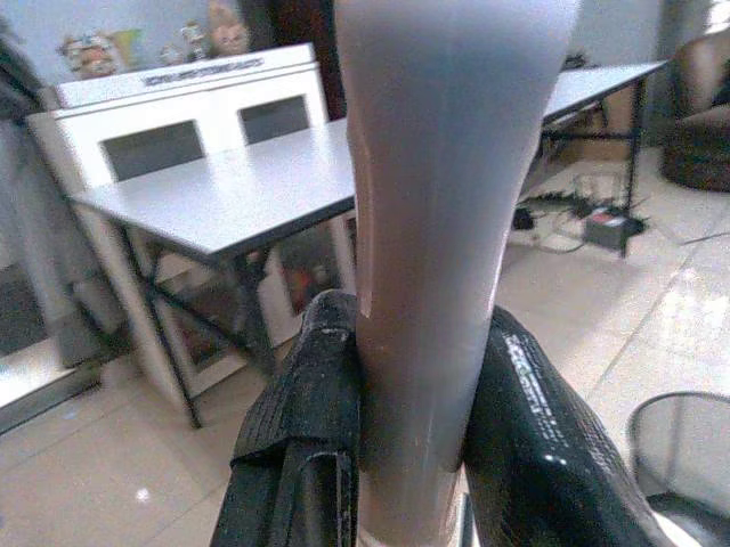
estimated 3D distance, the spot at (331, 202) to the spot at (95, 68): 978 mm.
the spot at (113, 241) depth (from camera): 1031 mm.
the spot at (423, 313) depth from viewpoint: 61 mm.
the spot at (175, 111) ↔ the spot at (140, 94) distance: 78 mm.
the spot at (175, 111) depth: 1066 mm.
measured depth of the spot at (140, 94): 1012 mm.
